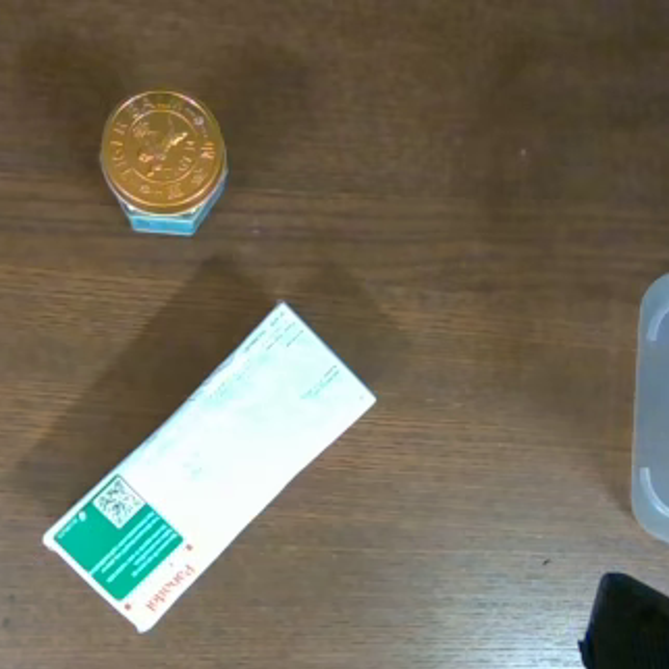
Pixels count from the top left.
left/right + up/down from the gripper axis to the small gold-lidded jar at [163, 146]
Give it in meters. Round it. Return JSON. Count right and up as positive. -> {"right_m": -0.03, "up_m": 0.04}
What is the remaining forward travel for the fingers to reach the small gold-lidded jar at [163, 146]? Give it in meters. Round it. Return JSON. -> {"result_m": 0.16}
